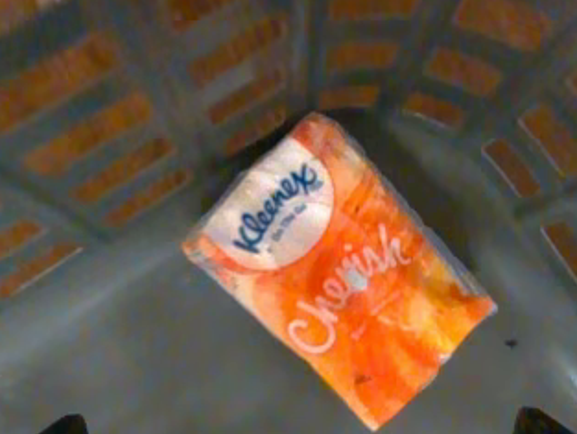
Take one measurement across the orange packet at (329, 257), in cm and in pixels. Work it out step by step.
Real span ≈ 7.2 cm
Edge pixels: (245, 173), (438, 366)
Span in pixels = √((438 − 245)² + (366 − 173)²) = 273 px
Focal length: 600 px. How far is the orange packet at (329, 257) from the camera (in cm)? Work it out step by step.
Distance = focal length × real span ÷ span in pixels = 600 × 7.2 ÷ 273 = 15.8 cm
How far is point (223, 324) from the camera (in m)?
0.18
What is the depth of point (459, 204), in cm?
18.8
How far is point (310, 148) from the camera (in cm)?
15.7
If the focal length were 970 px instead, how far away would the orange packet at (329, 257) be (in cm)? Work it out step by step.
Distance = focal length × real span ÷ span in pixels = 970 × 7.2 ÷ 273 = 25.6 cm
